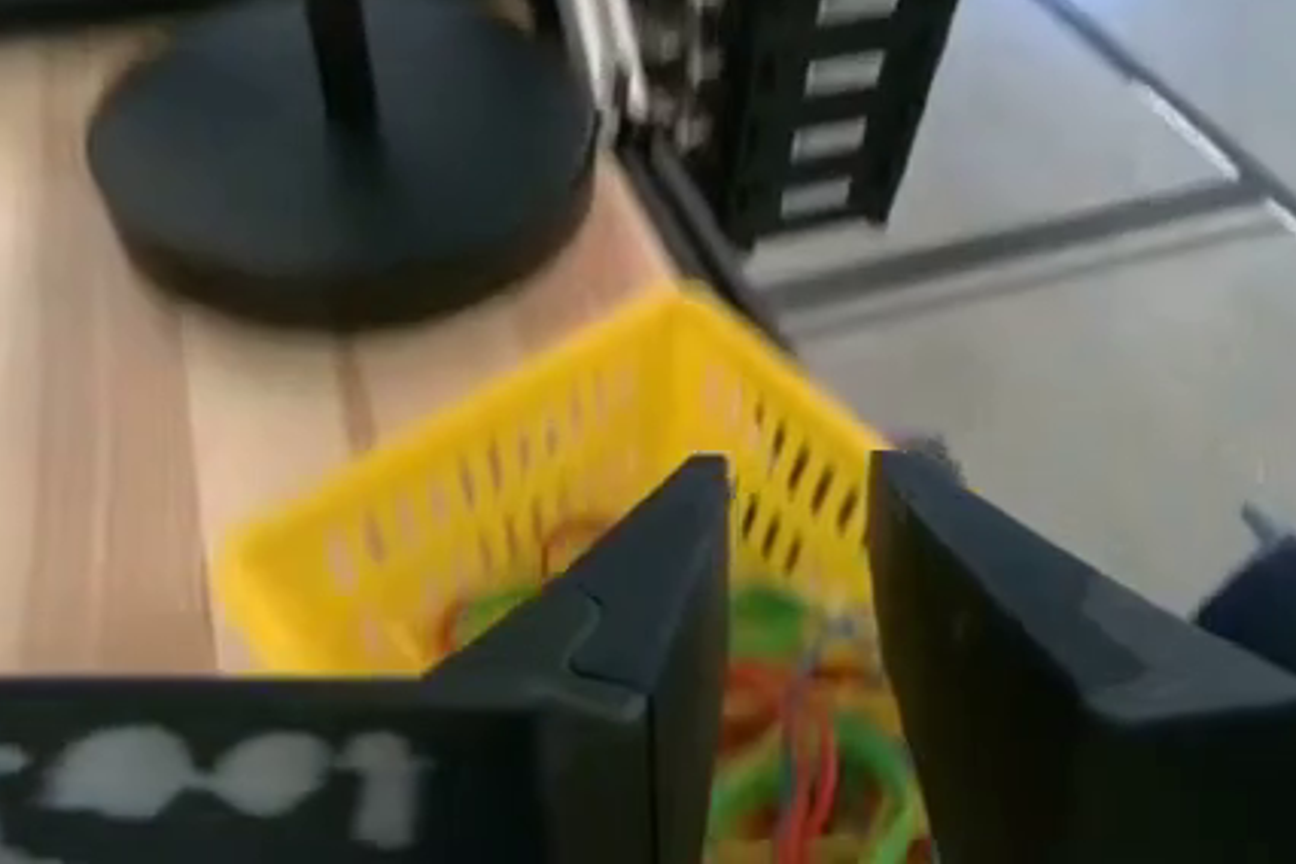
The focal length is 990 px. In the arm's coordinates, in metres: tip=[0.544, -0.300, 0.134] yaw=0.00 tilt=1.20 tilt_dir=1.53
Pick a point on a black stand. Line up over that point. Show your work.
Black stand: at (342, 153)
Going straight down, the gripper lands: below the picture
Offset right in the picture ~ -0.117 m
Offset up in the picture ~ 0.190 m
Picture right, in the arm's axes = (cos(yaw), sin(yaw)) = (cos(0.00), sin(0.00)) = (1.000, 0.000)
Picture up, in the arm's axes = (-sin(yaw), cos(yaw)) = (0.000, 1.000)
Move = offset right * picture right + offset up * picture up = -0.117 * (1.000, 0.000) + 0.190 * (0.000, 1.000) = (-0.117, 0.190) m
Target = tip + move = (0.544, -0.300) + (-0.117, 0.190) = (0.427, -0.110) m
Distance to move = sqrt((-0.117)**2 + 0.190**2) = 0.223 m
Lined up to begin with (within 0.02 m)? 0.223 >= 0.02, so no
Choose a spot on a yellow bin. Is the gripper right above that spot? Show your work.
Yellow bin: at (661, 387)
Going straight down, the gripper lands: below the picture
Offset right in the picture ~ -0.016 m
Offset up in the picture ~ 0.097 m
Picture right, in the arm's axes = (cos(yaw), sin(yaw)) = (cos(0.00), sin(0.00)) = (1.000, 0.000)
Picture up, in the arm's axes = (-sin(yaw), cos(yaw)) = (0.000, 1.000)
Move = offset right * picture right + offset up * picture up = -0.016 * (1.000, 0.000) + 0.097 * (0.000, 1.000) = (-0.016, 0.097) m
Target = tip + move = (0.544, -0.300) + (-0.016, 0.097) = (0.528, -0.203) m
Distance to move = sqrt((-0.016)**2 + 0.097**2) = 0.098 m
Lined up (within 0.02 m)? 0.098 >= 0.02, so no
